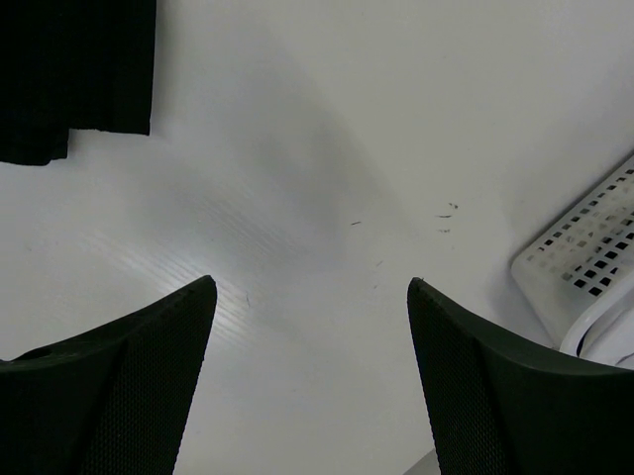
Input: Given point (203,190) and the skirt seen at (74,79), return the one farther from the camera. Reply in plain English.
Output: Between point (203,190) and the skirt seen at (74,79), the greater distance from the camera belongs to point (203,190).
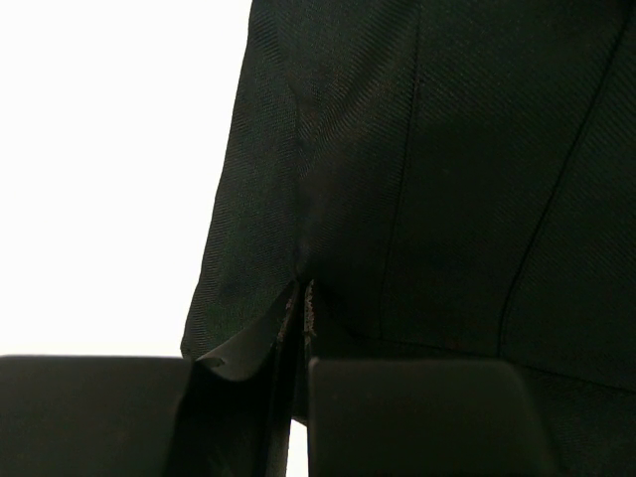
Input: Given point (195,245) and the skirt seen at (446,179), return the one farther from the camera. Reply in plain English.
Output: Between point (195,245) and the skirt seen at (446,179), the greater distance from the camera belongs to point (195,245).
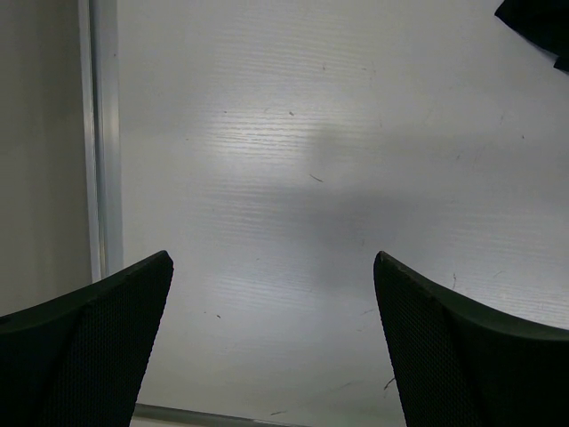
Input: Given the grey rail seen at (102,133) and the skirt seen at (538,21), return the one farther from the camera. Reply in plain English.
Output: Between the grey rail seen at (102,133) and the skirt seen at (538,21), the greater distance from the camera belongs to the grey rail.
